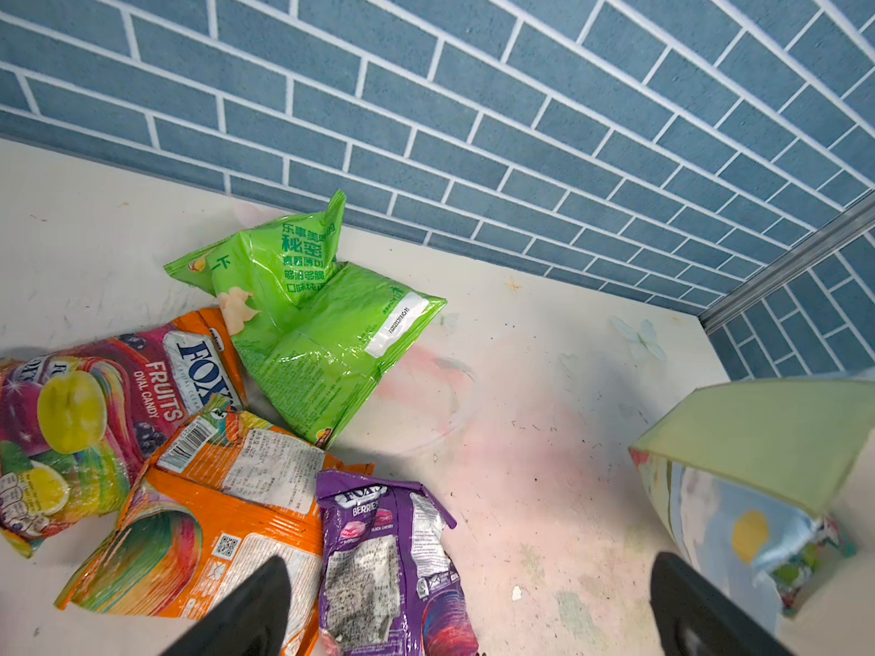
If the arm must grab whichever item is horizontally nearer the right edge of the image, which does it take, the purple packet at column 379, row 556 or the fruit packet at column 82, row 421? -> the purple packet
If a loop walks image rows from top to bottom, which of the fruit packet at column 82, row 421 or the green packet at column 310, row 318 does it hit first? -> the green packet
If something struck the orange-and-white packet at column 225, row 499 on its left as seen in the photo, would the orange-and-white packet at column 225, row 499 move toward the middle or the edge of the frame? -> the middle
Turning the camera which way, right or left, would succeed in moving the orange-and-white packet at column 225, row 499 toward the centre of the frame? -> left
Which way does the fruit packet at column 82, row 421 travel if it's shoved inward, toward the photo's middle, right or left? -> right
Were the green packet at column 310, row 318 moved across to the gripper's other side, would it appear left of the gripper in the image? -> no
